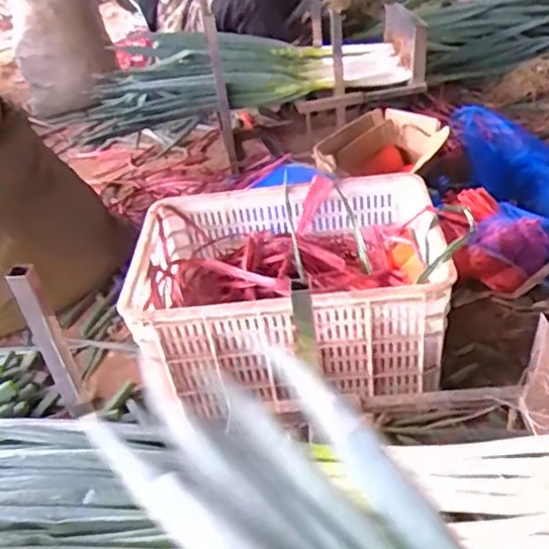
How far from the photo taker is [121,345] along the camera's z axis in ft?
4.26

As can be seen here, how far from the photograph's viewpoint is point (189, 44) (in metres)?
1.65

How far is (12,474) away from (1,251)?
21.43 inches

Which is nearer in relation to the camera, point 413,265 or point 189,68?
point 413,265

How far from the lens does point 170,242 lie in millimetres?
1190

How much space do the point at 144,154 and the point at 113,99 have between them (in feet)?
0.81

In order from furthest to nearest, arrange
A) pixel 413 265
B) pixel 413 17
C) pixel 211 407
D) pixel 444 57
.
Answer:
pixel 444 57
pixel 413 17
pixel 413 265
pixel 211 407

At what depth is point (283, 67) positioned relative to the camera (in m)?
1.71

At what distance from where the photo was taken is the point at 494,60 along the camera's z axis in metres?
2.10

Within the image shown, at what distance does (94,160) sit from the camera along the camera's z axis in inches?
72.57

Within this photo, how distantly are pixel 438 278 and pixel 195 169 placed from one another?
3.350ft

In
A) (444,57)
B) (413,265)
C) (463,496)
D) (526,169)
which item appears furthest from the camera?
(444,57)

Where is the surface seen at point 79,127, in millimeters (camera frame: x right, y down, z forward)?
(-596, -447, 1920)

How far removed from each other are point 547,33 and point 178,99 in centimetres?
135.9

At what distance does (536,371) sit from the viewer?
0.82 m

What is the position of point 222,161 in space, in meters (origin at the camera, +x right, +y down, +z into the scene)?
(-0.154, -0.339, 1.870)

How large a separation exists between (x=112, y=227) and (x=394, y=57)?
95.8 centimetres

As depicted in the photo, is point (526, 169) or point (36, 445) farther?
point (526, 169)

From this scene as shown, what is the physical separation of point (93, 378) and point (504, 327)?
0.85 meters

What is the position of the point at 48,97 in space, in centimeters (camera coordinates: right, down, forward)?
(-77.1, -60.2, 214.7)

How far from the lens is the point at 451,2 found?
2.24 meters

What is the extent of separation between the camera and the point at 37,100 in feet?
7.24

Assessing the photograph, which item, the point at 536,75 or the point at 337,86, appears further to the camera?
the point at 536,75
